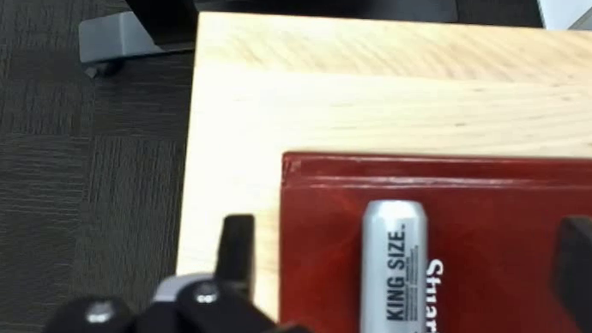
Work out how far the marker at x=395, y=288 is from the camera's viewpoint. Looks like 7.9 inches.
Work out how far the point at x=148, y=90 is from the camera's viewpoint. Looks like 45.5 inches.
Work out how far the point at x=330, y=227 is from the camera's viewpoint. Looks like 8.5 inches.
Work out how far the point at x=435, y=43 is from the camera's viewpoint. Looks like 10.5 inches.
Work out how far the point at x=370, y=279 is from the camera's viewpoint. Looks like 8.0 inches.
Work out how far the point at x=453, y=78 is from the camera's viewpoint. Looks like 10.4 inches.
